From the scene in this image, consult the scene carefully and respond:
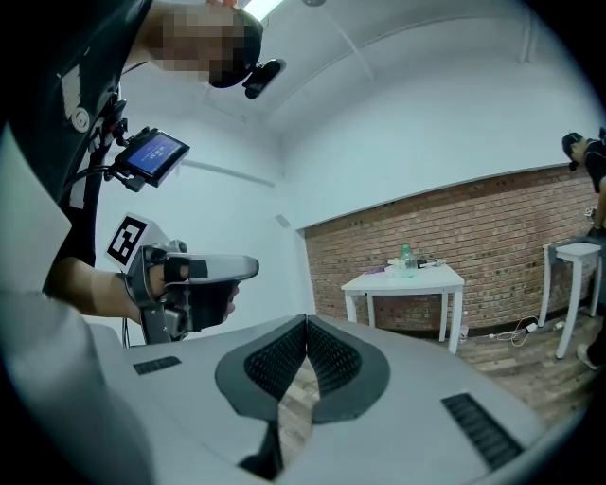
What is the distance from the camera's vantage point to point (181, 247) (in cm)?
17.5

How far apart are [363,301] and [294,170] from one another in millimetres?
2000

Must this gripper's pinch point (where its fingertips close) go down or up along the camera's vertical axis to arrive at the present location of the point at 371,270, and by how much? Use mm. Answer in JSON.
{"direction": "down", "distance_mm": 209}

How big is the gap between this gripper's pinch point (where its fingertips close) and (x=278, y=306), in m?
1.843

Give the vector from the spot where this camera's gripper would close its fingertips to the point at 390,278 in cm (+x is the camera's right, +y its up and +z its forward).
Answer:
(65.5, -20.4, 88.8)

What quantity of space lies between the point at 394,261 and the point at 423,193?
0.723 metres

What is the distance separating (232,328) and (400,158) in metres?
2.384

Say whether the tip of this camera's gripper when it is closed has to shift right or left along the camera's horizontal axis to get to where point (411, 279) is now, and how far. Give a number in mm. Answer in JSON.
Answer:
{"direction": "right", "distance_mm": 727}

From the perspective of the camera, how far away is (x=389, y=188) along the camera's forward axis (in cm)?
119.7

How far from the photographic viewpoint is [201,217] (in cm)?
122.9

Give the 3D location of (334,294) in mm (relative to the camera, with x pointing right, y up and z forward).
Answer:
(371, -632, 1786)

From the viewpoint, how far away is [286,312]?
1828mm

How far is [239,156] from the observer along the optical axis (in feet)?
5.188

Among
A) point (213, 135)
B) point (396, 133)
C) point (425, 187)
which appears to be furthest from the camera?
point (213, 135)

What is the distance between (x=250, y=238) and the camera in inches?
63.68

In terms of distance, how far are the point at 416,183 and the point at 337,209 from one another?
0.836 m

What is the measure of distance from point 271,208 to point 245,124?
54.65 inches

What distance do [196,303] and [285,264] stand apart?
1806 mm

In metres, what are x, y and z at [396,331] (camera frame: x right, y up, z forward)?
(0.975, -0.927, 1.266)

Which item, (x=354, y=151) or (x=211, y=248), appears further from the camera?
(x=354, y=151)

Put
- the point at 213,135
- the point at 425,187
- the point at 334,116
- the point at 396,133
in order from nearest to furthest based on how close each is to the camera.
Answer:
1. the point at 425,187
2. the point at 396,133
3. the point at 213,135
4. the point at 334,116

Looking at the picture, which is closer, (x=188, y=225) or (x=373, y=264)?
(x=188, y=225)

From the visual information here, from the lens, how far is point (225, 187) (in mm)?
1451

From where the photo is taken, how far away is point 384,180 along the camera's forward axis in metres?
1.219

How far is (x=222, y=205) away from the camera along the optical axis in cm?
140.4

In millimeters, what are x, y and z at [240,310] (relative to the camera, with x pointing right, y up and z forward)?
(-711, -697, 1386)

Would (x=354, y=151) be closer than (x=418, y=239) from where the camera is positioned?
No
